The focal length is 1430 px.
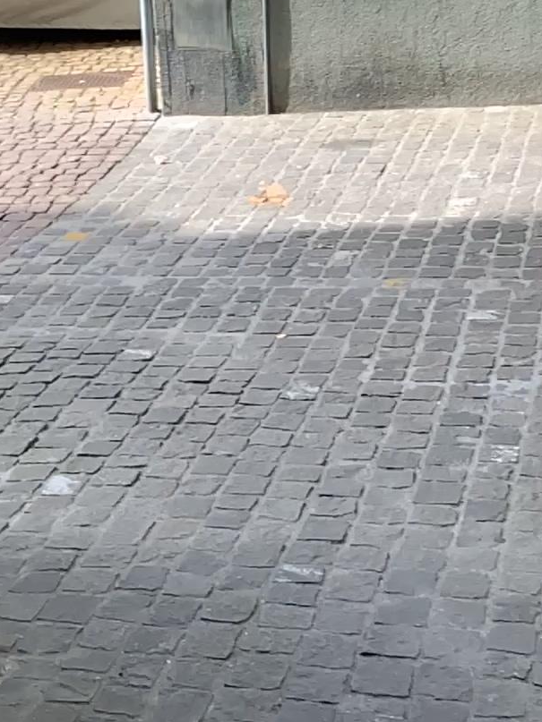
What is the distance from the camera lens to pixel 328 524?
10.6 ft

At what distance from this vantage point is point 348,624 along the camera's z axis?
2.84 metres

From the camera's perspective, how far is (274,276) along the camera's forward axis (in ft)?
16.1

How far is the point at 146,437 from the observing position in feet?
12.2

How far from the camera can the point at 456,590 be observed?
9.65 ft

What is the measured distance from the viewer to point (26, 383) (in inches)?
163

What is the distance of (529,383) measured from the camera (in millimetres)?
3938

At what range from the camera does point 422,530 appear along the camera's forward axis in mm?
3188

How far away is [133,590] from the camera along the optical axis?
2.99 metres
